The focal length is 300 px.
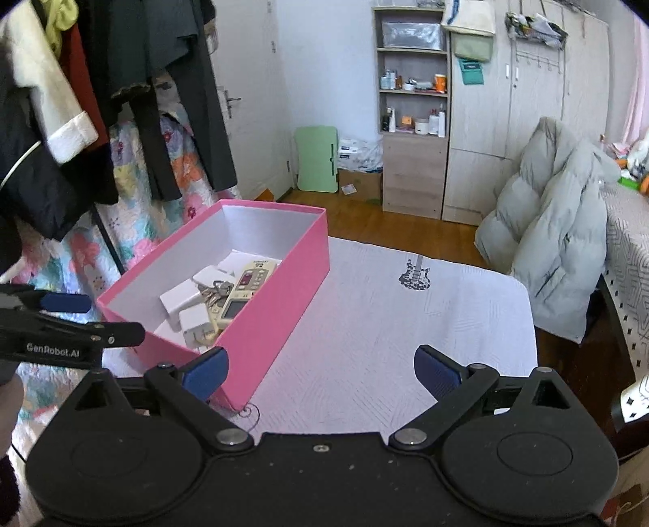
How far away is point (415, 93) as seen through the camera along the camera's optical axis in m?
1.66

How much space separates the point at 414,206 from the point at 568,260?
155.6 cm

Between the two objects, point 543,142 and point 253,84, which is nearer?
point 543,142

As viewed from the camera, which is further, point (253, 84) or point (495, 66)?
point (253, 84)

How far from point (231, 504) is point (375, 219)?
222.9cm

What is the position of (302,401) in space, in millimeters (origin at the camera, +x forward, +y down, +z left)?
(321, 135, 19)

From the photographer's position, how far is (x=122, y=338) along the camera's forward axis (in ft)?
0.62

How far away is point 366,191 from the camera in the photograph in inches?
91.96

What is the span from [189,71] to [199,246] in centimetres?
79.1

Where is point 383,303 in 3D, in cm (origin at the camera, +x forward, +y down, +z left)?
(43.9, 3.1, -9.4)

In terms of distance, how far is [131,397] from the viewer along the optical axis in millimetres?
76

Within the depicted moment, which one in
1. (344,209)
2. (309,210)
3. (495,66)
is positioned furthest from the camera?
(344,209)

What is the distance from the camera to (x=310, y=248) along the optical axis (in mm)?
412

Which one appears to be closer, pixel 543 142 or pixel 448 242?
pixel 543 142

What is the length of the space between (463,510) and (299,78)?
2.70m

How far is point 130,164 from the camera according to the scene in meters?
0.80

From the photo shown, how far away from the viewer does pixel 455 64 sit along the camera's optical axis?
53.88 inches

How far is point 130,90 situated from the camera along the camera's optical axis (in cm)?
67.9

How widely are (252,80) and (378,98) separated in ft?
3.03

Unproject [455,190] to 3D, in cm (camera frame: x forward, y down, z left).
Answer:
(192.3, -64.8, -96.4)

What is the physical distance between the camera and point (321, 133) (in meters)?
2.36

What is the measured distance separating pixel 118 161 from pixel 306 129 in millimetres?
1946

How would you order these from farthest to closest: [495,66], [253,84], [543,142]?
[253,84] > [495,66] > [543,142]
